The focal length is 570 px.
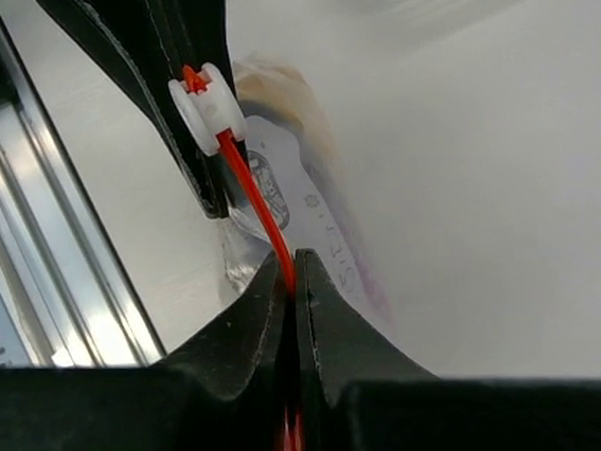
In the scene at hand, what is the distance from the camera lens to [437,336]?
18.28 inches

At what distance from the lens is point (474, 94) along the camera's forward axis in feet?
1.634

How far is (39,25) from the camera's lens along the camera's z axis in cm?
48.6

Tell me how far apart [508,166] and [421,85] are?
10.4cm

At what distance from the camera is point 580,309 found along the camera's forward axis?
0.474m

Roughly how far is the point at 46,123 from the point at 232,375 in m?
0.464

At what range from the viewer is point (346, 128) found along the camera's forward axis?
0.486 meters

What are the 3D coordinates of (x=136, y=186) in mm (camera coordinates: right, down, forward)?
(-136, -33, 469)

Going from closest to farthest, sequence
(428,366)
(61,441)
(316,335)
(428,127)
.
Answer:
(61,441), (316,335), (428,366), (428,127)

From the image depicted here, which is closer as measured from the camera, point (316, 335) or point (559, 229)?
point (316, 335)

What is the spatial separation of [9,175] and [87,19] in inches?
14.63

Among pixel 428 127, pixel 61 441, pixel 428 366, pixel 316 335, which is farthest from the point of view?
pixel 428 127

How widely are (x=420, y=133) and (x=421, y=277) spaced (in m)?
0.125

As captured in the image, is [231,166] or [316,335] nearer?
[316,335]

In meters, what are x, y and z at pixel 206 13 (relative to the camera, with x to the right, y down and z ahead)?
(-0.019, -0.043, 0.112)

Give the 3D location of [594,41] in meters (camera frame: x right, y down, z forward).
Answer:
(0.277, -0.173, 0.513)

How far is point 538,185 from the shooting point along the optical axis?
488mm

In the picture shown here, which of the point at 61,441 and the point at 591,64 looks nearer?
the point at 61,441

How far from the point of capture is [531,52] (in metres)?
0.507

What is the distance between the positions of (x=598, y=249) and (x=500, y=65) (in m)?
0.184

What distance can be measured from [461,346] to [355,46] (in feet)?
0.898

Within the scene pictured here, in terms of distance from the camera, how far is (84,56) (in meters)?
0.484

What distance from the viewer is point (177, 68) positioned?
11.6 centimetres
